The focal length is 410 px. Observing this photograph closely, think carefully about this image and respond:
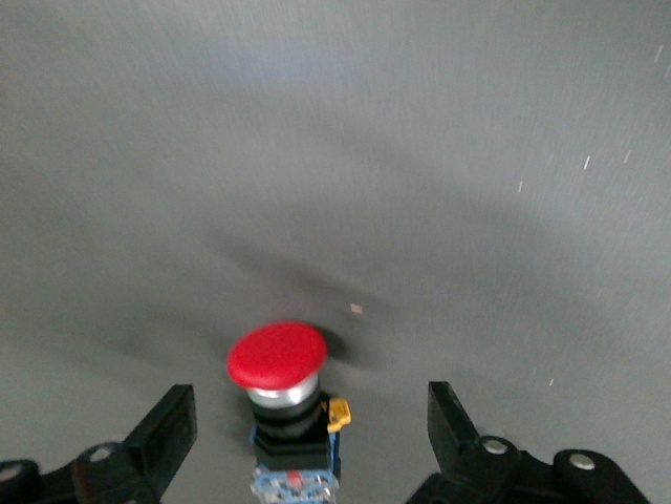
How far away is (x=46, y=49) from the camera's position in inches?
5.66

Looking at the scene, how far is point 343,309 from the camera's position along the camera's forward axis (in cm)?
17.5

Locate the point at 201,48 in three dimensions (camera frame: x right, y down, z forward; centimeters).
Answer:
(-4.8, -7.3, 14.2)

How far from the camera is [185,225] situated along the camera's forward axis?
0.16m

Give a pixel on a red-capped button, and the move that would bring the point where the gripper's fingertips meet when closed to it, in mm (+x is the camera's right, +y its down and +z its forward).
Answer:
(282,394), offset (-11, -10, -9)

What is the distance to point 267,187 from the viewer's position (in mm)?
158

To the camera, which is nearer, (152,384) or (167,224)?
(167,224)

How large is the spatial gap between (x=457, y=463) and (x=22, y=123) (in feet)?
0.62

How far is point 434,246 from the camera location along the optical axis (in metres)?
0.16

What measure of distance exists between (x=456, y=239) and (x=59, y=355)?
7.35 inches

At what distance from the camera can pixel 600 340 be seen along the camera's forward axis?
6.89 inches

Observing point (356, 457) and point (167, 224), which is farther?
point (356, 457)

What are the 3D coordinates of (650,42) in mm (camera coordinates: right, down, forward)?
(105, -72, 136)

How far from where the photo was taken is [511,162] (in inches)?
5.96

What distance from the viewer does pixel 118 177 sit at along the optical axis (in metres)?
0.16

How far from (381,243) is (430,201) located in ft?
0.08

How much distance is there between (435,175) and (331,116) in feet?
0.15

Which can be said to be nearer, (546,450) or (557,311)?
(557,311)
